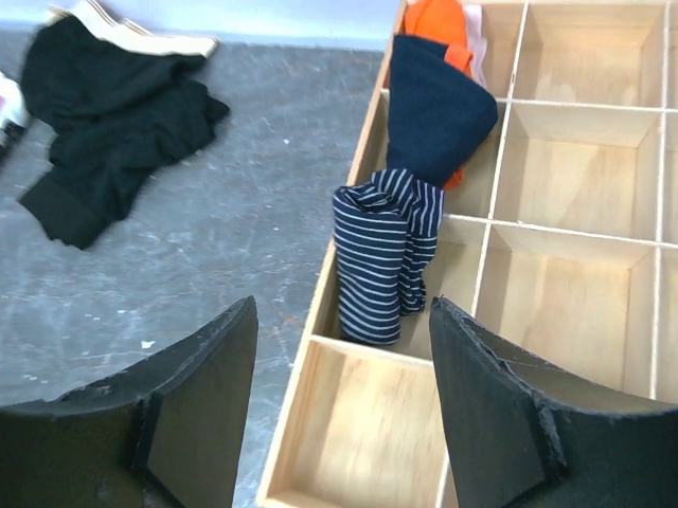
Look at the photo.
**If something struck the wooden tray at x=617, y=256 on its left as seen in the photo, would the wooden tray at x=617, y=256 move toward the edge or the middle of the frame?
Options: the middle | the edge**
the edge

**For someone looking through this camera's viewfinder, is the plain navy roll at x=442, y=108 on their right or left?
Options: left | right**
right

